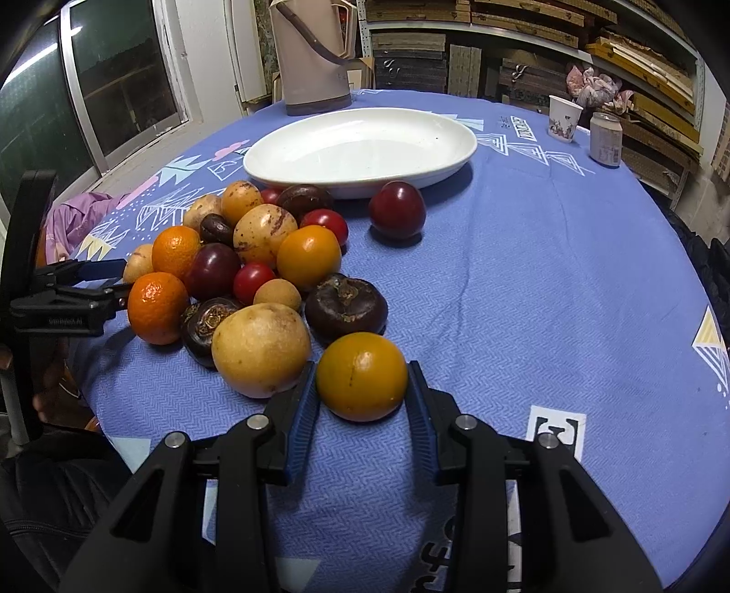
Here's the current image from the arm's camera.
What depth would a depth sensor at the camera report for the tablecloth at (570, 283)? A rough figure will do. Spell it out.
six inches
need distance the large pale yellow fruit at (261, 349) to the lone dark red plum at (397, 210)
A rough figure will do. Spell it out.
five inches
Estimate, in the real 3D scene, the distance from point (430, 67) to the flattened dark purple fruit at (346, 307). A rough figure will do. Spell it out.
sixty-one inches
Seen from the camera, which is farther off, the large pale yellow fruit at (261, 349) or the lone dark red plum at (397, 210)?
the lone dark red plum
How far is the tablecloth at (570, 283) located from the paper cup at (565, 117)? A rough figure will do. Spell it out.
seventeen inches
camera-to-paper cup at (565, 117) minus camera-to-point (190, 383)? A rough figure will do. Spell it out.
eight inches
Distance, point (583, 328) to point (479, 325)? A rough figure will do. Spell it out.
three inches
